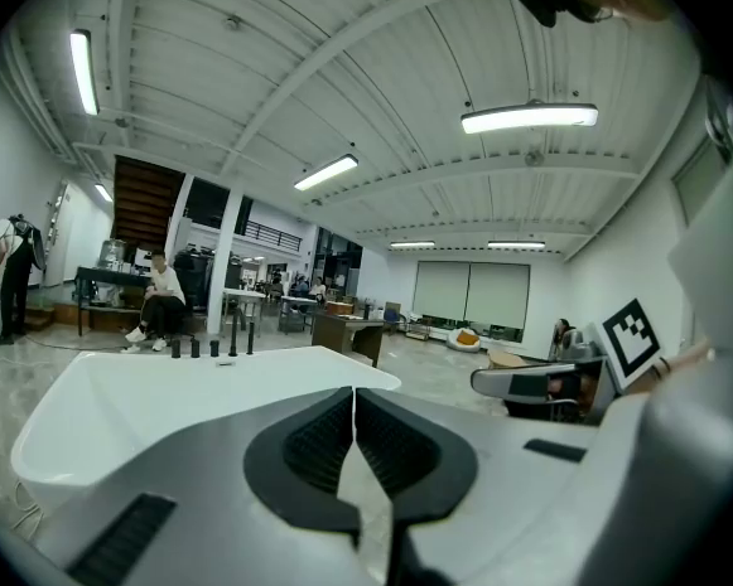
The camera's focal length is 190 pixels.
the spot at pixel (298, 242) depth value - 6.10 metres
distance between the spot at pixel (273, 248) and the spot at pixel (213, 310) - 3.23 metres
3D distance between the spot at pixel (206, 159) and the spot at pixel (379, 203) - 3.32 metres
